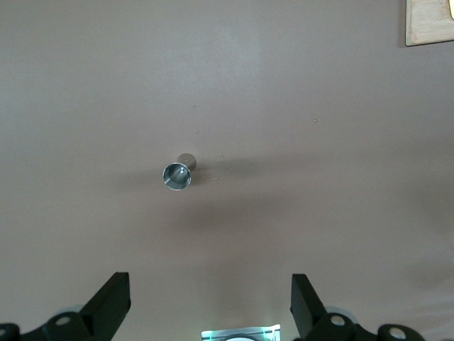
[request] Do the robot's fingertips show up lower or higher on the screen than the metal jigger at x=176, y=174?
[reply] lower
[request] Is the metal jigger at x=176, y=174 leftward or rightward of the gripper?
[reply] left
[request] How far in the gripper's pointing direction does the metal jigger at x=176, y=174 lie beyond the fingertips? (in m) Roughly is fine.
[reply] 0.33
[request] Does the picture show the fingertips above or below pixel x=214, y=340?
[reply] above
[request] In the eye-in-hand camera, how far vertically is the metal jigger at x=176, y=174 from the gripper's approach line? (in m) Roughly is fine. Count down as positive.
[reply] -0.03
